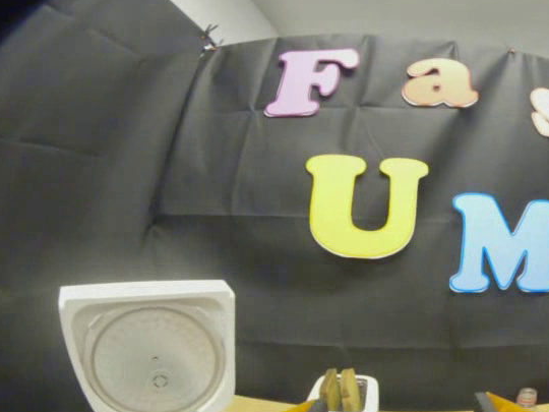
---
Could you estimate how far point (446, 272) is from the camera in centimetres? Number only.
82.2

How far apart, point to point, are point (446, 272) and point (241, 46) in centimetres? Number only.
127.2

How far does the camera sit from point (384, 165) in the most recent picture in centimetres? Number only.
93.7

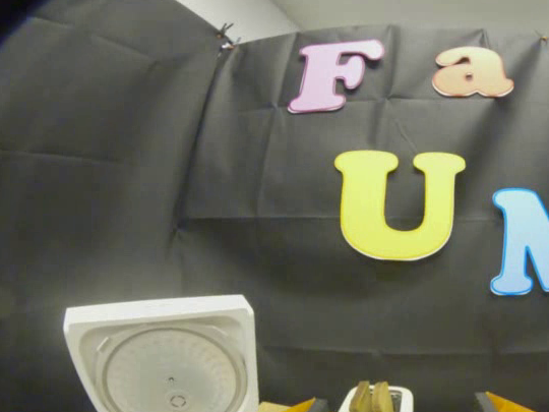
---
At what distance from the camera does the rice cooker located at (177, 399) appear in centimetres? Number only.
38.4

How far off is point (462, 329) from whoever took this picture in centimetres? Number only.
69.6

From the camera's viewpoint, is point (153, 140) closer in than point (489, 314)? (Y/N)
N

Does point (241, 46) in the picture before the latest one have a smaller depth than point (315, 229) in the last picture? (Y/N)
N

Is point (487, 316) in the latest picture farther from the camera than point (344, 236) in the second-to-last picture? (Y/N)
N

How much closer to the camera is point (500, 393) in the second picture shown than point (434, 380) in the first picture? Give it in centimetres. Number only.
16.2

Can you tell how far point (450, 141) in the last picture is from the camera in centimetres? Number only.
82.0

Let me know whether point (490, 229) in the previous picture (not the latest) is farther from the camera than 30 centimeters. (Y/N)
Y

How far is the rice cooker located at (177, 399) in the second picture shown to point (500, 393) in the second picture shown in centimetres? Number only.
85.2

